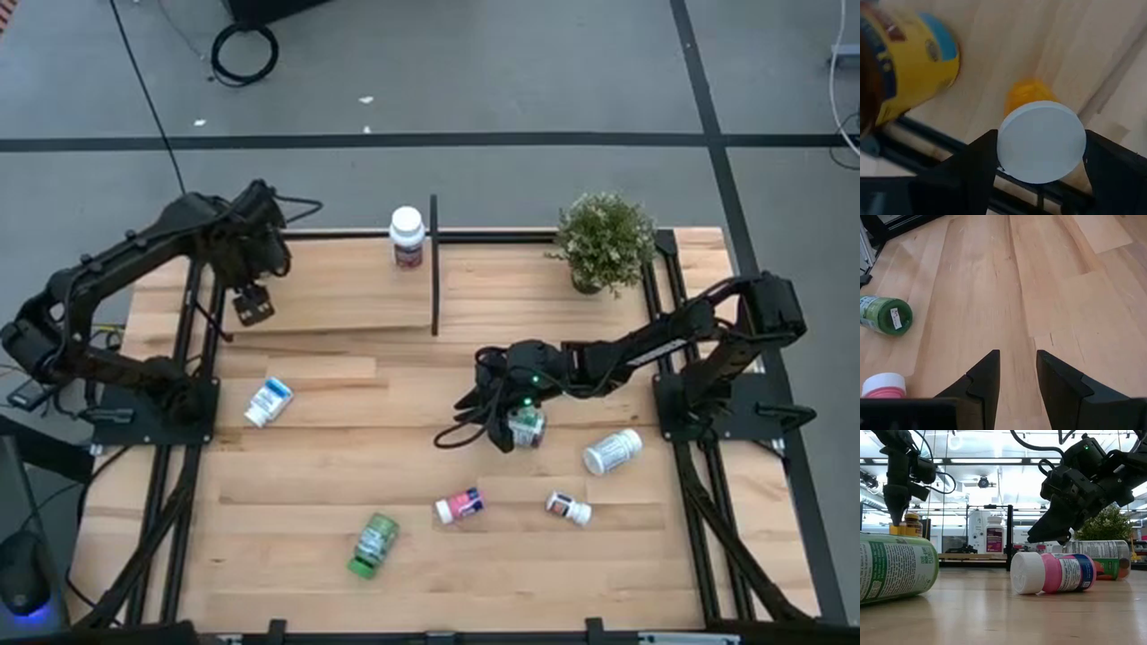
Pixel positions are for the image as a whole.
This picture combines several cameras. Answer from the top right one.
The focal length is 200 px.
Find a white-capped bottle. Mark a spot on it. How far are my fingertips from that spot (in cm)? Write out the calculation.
Where the fingertips would meet: at (1042, 140), depth ≈ 11.0 cm
White-capped bottle: at (1041, 141), depth ≈ 9.5 cm
Forward = object depth - fingertip depth = 9.5 - 11.0 = -1.5 cm
Right of the fingertips ≈ -0.2 cm
Down from the fingertips ≈ -0.2 cm
Total distance = √(forward² + right² + down²) = √((-1.5)² + (-0.2)² + (-0.2)²) = 1.5 cm
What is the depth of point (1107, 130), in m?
0.23
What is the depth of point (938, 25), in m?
0.15
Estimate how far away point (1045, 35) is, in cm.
16.2
